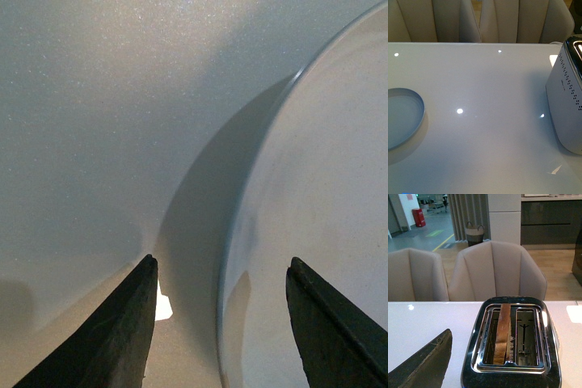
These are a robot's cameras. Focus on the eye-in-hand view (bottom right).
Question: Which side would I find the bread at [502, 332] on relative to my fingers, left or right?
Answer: Left

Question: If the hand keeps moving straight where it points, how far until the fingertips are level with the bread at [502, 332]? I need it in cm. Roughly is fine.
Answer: 13 cm

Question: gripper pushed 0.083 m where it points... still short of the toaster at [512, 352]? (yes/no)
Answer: Yes

